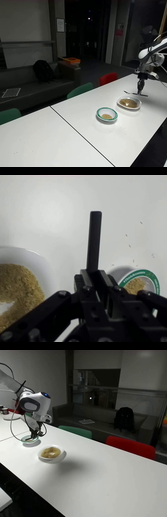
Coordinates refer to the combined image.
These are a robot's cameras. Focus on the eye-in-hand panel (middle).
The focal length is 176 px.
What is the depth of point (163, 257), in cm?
50.1
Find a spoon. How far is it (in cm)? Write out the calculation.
Pixel: (94, 240)
Edge pixels: (91, 272), (96, 211)
Size in the image = sqrt((96 - 91)^2 + (272 - 211)^2) = 61 px
Physical size ≈ 5.5 cm
Depth = focal length * physical size / size in the image = 176 * 5.5 / 61 = 15.9 cm
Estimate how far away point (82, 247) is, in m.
0.383
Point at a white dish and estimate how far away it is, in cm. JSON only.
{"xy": [17, 255], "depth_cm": 32.3}
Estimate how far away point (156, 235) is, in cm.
46.8
